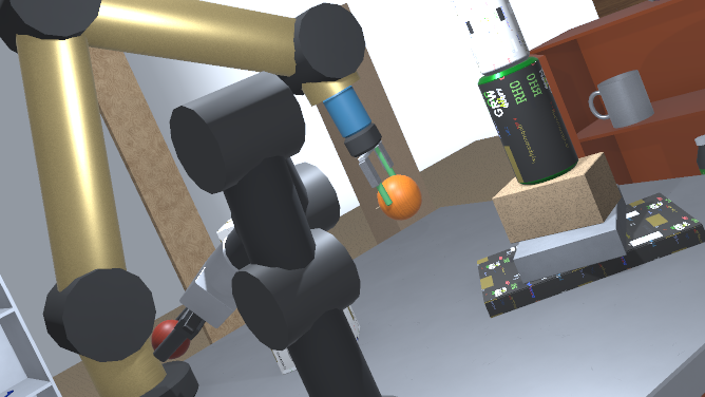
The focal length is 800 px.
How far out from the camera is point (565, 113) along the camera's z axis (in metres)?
1.604

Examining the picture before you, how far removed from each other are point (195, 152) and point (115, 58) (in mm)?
2269

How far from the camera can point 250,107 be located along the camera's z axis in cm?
54.6

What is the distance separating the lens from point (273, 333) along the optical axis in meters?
0.583

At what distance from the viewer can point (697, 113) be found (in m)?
1.616

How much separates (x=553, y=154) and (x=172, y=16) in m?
0.509

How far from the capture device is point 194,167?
565mm

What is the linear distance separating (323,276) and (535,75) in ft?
1.173

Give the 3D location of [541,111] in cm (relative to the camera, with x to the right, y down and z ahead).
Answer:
(19.1, -8.8, 81.5)

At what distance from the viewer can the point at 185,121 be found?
547 mm

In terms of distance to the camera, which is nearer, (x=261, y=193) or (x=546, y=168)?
(x=261, y=193)

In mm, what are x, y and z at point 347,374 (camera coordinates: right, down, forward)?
(-4, 131, 595)

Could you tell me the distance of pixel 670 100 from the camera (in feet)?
5.964

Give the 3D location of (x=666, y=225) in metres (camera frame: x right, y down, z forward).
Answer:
(0.313, 0.027, 0.814)

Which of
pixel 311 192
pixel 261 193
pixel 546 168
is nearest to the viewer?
pixel 261 193

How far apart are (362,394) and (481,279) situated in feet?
1.066

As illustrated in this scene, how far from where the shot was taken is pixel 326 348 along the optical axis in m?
0.589

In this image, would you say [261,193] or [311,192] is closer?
[261,193]

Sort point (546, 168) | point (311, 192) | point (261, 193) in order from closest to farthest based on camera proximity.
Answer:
point (261, 193) → point (311, 192) → point (546, 168)

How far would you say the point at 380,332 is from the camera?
0.917 metres

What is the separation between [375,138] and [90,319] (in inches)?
19.20

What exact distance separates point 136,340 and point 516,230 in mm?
453
